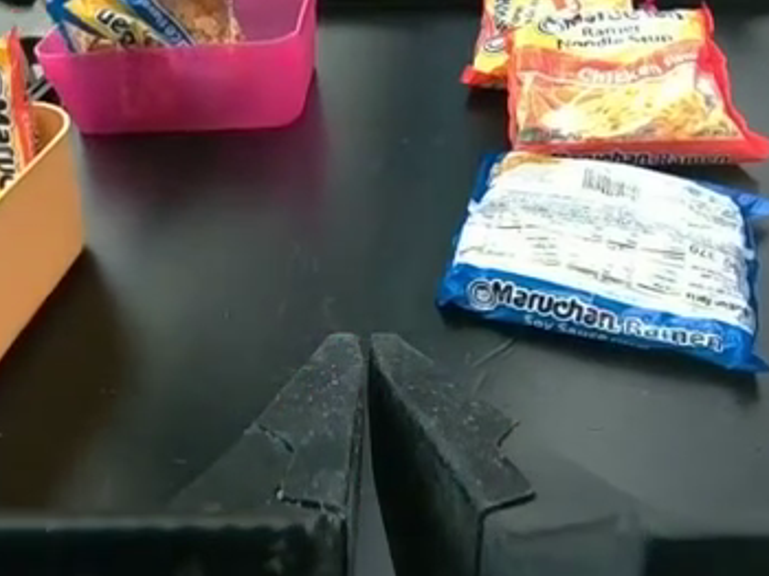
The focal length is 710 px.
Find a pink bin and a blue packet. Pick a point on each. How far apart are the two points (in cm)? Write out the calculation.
Pink bin: pixel (192, 89), depth ~ 47.9 cm
Blue packet: pixel (603, 245), depth ~ 32.5 cm
Gap across the image ~ 23.5 cm
Depth gap = 47.9 - 32.5 = 15.4 cm
Total distance = sqrt(gap across the image**2 + depth gap**2) = sqrt(23.5**2 + 15.4**2) = 28.1 cm
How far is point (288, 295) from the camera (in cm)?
36.4
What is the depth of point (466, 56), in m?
0.537
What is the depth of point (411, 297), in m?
0.351
